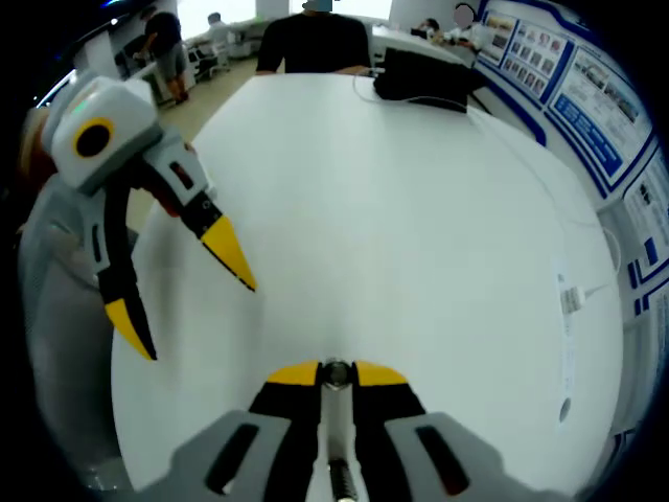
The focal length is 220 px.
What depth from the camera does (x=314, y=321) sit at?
0.17 metres

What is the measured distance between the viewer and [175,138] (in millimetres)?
103

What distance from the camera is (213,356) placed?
147 mm

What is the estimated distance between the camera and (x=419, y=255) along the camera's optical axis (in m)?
0.20

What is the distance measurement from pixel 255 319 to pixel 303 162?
0.593 feet

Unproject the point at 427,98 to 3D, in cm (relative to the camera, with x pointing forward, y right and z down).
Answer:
(33.8, 18.3, -32.8)

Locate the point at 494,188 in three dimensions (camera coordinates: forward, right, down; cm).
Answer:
(25.9, 23.7, -10.5)

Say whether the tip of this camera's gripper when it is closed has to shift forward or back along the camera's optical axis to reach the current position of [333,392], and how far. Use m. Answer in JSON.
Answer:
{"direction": "forward", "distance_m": 0.020}

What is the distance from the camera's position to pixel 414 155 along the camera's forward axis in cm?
26.4

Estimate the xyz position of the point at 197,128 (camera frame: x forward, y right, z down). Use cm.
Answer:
(146.3, -130.4, -120.4)

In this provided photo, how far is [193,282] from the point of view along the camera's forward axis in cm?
17.0

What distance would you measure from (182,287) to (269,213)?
11.2cm

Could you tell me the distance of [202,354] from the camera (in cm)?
14.6

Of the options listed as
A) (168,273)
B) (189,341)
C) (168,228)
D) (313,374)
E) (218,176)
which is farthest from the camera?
(218,176)

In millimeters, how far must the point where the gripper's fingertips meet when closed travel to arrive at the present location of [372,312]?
57

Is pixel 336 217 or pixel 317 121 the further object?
pixel 317 121

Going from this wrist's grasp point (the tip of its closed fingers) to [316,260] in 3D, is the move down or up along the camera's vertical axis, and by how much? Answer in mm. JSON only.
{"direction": "up", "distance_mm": 59}

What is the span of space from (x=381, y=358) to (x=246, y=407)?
11.5cm

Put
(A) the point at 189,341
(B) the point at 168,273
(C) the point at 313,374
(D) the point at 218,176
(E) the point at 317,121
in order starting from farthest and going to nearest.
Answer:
(E) the point at 317,121 → (D) the point at 218,176 → (B) the point at 168,273 → (A) the point at 189,341 → (C) the point at 313,374

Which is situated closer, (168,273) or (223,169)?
(168,273)

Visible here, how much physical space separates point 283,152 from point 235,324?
206mm

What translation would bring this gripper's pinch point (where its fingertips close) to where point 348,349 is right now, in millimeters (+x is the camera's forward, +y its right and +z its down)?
(35, 4, 9)

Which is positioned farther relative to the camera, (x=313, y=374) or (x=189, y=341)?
(x=189, y=341)

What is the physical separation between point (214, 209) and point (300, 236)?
3.46 inches

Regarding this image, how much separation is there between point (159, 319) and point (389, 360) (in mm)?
210

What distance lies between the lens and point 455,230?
0.22 meters

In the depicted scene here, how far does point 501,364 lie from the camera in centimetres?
15.7
